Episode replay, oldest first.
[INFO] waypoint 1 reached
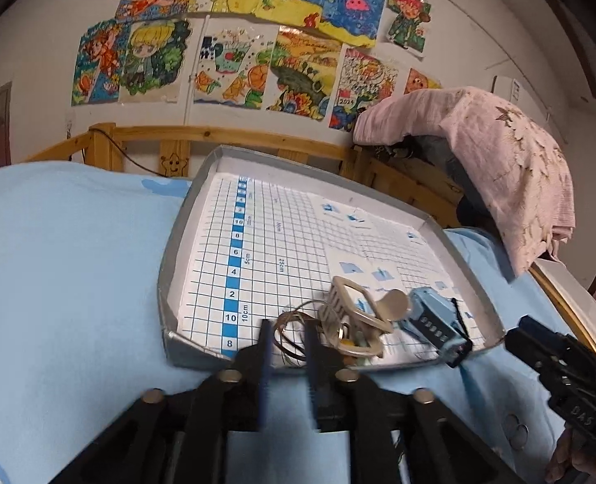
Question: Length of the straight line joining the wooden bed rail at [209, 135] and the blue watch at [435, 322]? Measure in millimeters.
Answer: I get 908 millimetres.

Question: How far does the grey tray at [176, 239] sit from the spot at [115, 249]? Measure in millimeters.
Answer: About 52 millimetres apart.

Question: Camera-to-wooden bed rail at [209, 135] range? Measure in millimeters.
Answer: Roughly 827 millimetres.

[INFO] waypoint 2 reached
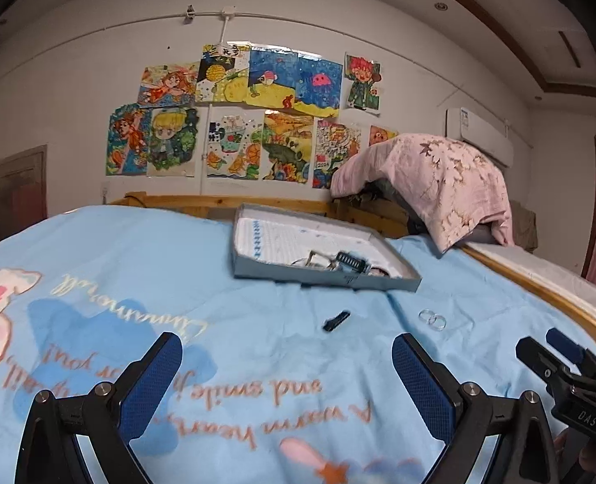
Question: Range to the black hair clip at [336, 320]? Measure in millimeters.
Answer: It's roughly 332 millimetres from the lens.

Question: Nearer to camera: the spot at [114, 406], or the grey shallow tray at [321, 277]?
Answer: It looks like the spot at [114, 406] is nearer.

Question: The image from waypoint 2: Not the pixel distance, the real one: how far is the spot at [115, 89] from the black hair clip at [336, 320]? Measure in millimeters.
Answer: I'd say 1466 millimetres.

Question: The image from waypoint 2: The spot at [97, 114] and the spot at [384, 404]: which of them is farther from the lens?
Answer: The spot at [97, 114] is the more distant one.

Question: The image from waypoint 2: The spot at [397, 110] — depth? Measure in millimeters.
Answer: The depth is 1318 millimetres.

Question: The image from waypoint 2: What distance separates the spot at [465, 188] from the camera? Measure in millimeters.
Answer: 597 millimetres.

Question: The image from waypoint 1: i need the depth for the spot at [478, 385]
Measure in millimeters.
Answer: Looks like 170 millimetres.

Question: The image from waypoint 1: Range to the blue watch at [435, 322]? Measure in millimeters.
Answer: It's about 164 millimetres away.

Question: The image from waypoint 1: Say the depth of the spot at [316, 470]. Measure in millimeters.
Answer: I'd say 105 millimetres.

